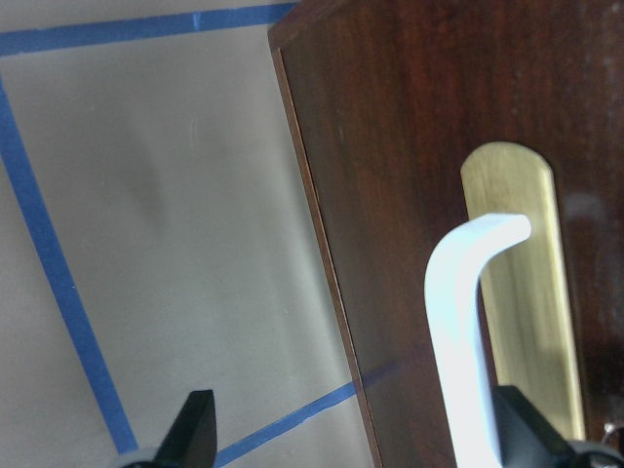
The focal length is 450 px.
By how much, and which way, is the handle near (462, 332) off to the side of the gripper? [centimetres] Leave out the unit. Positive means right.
3.0
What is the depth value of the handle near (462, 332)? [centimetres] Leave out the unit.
13.0
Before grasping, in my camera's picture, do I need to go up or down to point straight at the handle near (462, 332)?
up
